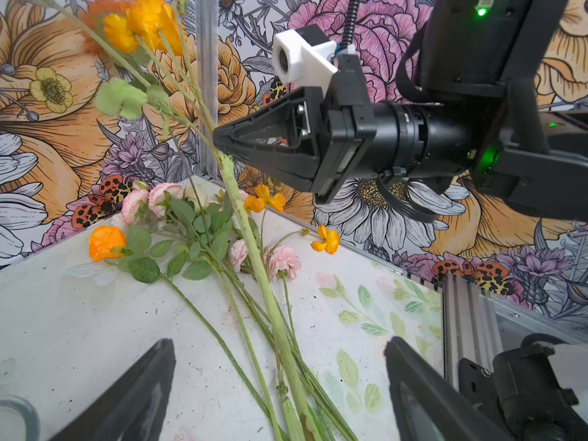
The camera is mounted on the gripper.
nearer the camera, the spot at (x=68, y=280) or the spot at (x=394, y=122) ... the spot at (x=394, y=122)
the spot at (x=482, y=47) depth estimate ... 16.2 centimeters
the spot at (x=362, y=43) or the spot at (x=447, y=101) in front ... the spot at (x=447, y=101)
